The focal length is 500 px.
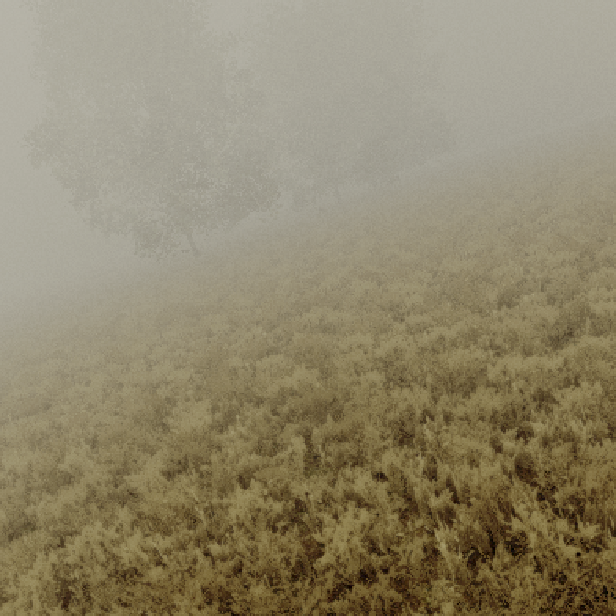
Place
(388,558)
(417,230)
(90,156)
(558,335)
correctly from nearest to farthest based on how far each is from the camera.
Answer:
(388,558), (558,335), (417,230), (90,156)

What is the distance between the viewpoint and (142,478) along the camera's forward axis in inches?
241

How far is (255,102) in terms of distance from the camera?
114 feet

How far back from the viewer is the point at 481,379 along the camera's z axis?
6.84 metres

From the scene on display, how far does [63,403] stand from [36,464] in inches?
169

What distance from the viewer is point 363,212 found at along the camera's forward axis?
32.5m

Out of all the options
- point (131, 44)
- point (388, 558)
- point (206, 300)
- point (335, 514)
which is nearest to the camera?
point (388, 558)

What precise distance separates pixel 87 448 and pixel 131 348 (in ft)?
18.4

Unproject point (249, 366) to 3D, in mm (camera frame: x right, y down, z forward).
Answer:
(-1190, 1191, 9818)

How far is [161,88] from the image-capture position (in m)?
30.7

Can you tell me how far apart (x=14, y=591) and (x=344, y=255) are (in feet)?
55.6

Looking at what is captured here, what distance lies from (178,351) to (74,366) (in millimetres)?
3176

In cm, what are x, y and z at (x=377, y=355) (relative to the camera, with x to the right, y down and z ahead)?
(108, 80, 814)

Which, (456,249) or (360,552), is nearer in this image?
(360,552)

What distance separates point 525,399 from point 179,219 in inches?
1032

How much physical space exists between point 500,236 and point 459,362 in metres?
8.29

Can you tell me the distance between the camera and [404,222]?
21703mm

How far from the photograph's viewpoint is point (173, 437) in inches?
278

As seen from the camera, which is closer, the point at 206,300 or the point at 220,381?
the point at 220,381

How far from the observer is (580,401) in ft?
18.8

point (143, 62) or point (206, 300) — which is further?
point (143, 62)
